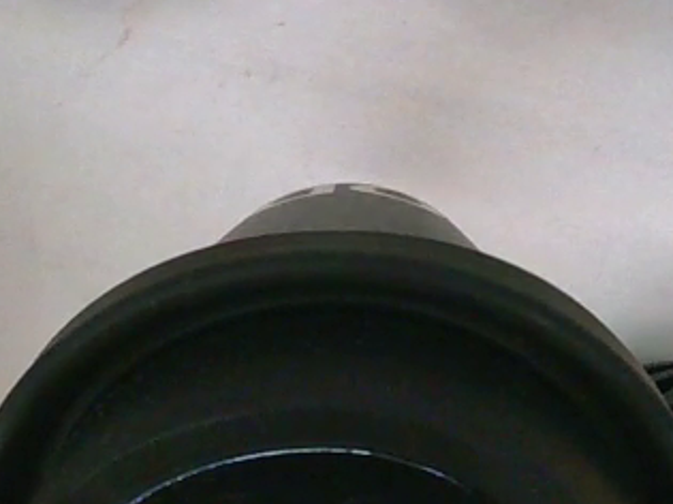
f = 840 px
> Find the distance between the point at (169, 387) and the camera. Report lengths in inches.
3.1
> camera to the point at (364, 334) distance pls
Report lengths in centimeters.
8.0
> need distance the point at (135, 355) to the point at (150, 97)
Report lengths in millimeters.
216
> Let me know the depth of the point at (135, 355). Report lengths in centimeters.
8.5
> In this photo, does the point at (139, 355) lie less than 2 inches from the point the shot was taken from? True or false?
False.
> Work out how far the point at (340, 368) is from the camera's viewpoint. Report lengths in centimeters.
7.5
